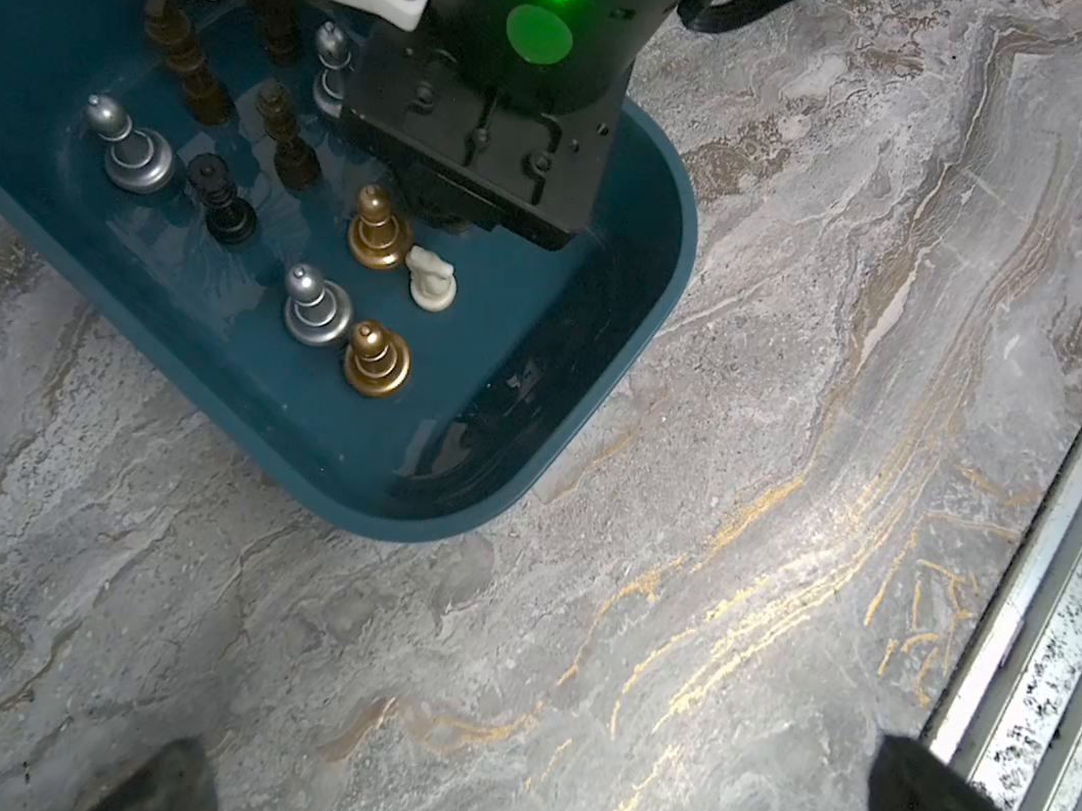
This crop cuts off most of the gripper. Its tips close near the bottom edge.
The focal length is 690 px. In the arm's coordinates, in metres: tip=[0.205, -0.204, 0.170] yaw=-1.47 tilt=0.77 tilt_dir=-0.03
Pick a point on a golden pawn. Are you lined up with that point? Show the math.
Golden pawn: pixel (375, 354)
Where the gripper would land if lowered straight down: (495, 678)
Gap right in the image ≈ -0.046 m
Gap up in the image ≈ 0.103 m
Image right, in the arm's axes = (cos(yaw), sin(yaw)) = (cos(-1.47), sin(-1.47)) = (0.101, -0.995)
Image up, in the arm's axes = (-sin(yaw), cos(yaw)) = (0.995, 0.101)
Move = gap right × image right + gap up × image up = -0.046 × (0.101, -0.995) + 0.103 × (0.995, 0.101) = (0.098, 0.056) m
Target = tip + move = (0.205, -0.204) + (0.098, 0.056) = (0.303, -0.148) m
Distance to move = √(0.098² + 0.056²) = 0.113 m
Lined up (within 0.02 m)? 0.113 ≥ 0.02, so no
